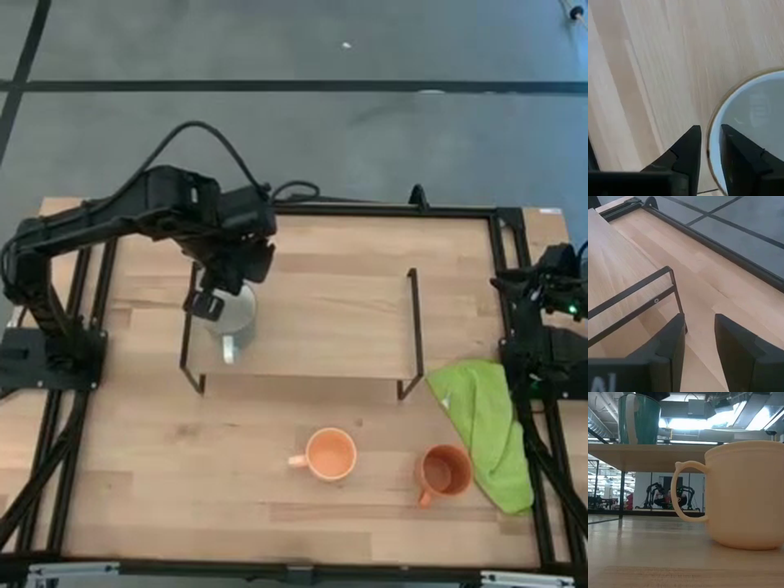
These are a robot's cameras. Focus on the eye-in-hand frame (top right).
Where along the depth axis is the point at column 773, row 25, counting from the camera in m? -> 0.35 metres
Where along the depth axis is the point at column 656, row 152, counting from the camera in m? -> 0.41 metres
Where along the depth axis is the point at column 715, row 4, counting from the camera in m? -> 0.36 metres
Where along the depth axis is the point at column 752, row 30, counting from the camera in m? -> 0.35 metres
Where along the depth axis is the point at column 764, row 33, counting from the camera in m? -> 0.35 metres
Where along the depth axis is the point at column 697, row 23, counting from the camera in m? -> 0.37 metres
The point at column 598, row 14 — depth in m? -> 0.41 metres
